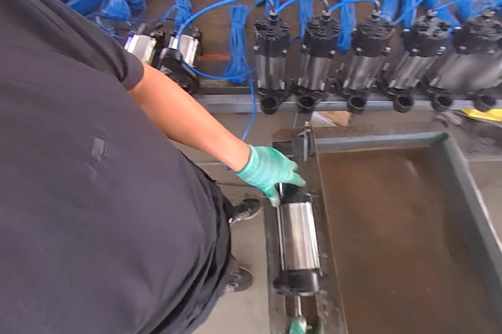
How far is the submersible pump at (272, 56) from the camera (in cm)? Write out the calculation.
Opposite edges: (271, 10), (271, 114)
Physical size ≈ 29.7 cm
Size in the image = 114 − 10 = 104 px
Focal length ≈ 240 px
Distance from the camera = focal length × physical size ÷ size in the image = 240 × 29.7 ÷ 104 = 68.5 cm
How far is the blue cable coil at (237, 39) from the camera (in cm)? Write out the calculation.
Opposite edges: (243, 4), (235, 83)
Physical size ≈ 28.3 cm
Size in the image = √((243 − 235)² + (83 − 4)²) = 79 px
Distance from the camera = focal length × physical size ÷ size in the image = 240 × 28.3 ÷ 79 = 86.0 cm
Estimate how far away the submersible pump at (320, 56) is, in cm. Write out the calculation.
Opposite edges: (324, 10), (309, 112)
Physical size ≈ 29.8 cm
Size in the image = √((324 − 309)² + (112 − 10)²) = 103 px
Distance from the camera = focal length × physical size ÷ size in the image = 240 × 29.8 ÷ 103 = 69.4 cm
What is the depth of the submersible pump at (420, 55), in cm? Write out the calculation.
Opposite edges: (446, 21), (394, 109)
Physical size ≈ 29.5 cm
Size in the image = √((446 − 394)² + (109 − 21)²) = 102 px
Distance from the camera = focal length × physical size ÷ size in the image = 240 × 29.5 ÷ 102 = 69.4 cm
